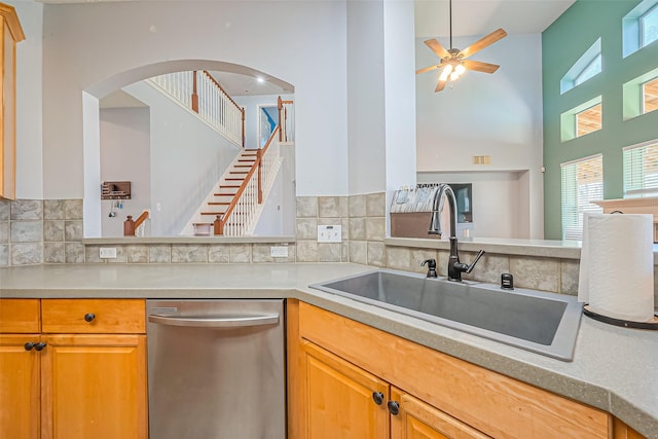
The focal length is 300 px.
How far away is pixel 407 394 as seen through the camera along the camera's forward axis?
812 millimetres

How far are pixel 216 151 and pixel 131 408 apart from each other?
5677mm

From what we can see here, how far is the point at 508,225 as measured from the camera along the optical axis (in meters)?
5.61

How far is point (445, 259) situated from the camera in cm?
134

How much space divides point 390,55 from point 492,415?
5.45 ft

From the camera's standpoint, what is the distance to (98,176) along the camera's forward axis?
208 centimetres

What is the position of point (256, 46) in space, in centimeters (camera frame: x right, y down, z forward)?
(-47, -112, 195)

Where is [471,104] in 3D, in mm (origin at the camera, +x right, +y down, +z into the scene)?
(2600, -2103, 5504)

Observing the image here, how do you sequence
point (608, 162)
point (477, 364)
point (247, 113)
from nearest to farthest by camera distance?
point (477, 364), point (608, 162), point (247, 113)

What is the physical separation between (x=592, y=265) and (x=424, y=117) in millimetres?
5228

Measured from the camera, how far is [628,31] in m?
3.95

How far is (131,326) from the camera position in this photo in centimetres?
125

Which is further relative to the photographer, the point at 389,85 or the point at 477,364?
the point at 389,85

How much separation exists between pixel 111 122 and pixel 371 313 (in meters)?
4.62

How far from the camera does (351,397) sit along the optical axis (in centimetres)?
96

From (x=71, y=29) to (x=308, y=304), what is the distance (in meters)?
2.40

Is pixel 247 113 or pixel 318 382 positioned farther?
pixel 247 113

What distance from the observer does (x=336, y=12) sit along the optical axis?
1912mm

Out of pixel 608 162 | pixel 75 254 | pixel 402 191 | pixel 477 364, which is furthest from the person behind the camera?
pixel 608 162

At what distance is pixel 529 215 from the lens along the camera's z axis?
5.39m

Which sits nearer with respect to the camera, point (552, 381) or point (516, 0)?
point (552, 381)

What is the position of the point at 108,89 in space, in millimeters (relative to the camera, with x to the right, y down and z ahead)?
(-1529, -898, 2090)

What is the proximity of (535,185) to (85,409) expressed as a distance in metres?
6.46
